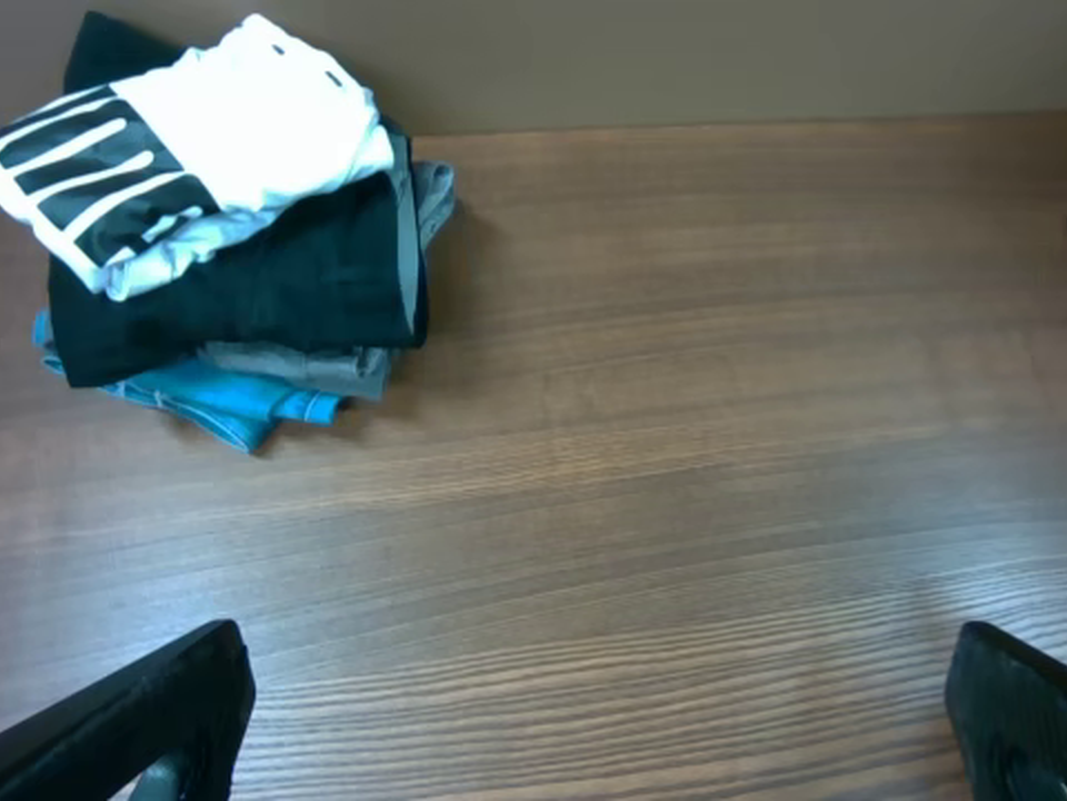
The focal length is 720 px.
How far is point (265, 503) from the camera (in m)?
0.547
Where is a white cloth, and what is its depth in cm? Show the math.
Position in the image: (147, 170)
Edges: (31, 227), (353, 82)
Apparent size = √((353 − 31)² + (227 − 82)²) = 353 px
Actual size ≈ 21.9 cm
Depth = focal length × actual size / apparent size = 720 × 21.9 / 353 = 44.7 cm
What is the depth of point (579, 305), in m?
0.655
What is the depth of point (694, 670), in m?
0.534
